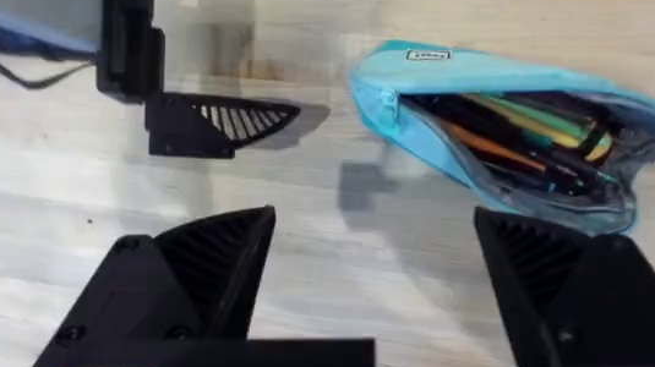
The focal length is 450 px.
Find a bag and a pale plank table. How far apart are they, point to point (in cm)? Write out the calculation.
Bag: pixel (508, 133), depth: about 34.0 cm
Pale plank table: pixel (337, 256), depth: about 40.9 cm
Difference in the image plane: about 17.1 cm
Depth difference = 40.9 - 34.0 = 6.9 cm
Straight-line distance = sqrt(difference in the image plane^2 + depth difference^2) = sqrt(17.1^2 + 6.9^2) = 18.4 cm
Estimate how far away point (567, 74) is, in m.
0.265
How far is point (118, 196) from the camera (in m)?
0.442
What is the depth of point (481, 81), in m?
0.274
